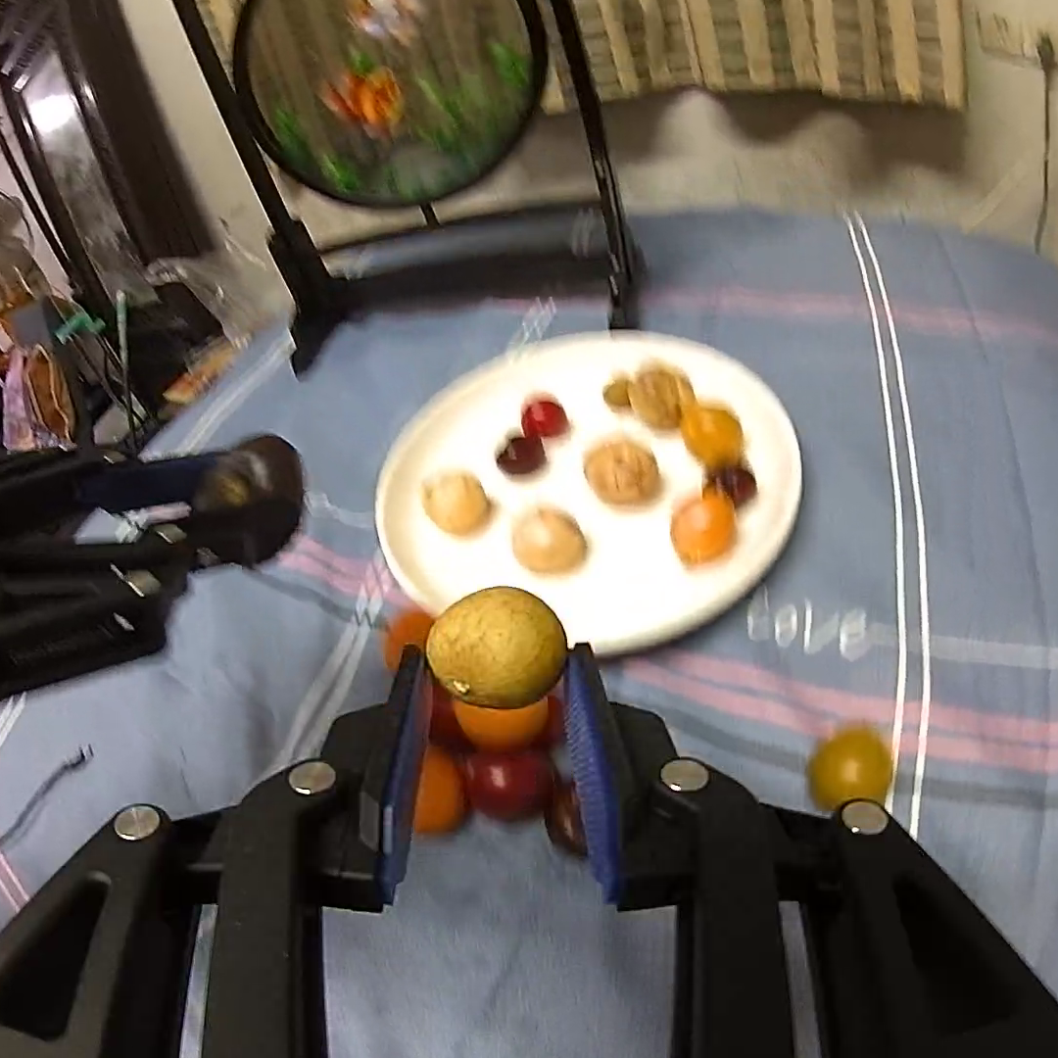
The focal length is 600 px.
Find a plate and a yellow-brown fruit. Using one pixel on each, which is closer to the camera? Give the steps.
Plate: at (626, 581), depth ≈ 31.8 cm
Yellow-brown fruit: at (498, 659), depth ≈ 11.3 cm
Comparison: 11.3 < 31.8
Closer to the camera: yellow-brown fruit
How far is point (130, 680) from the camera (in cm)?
36.9
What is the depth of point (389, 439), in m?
0.470
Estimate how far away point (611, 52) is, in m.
0.738
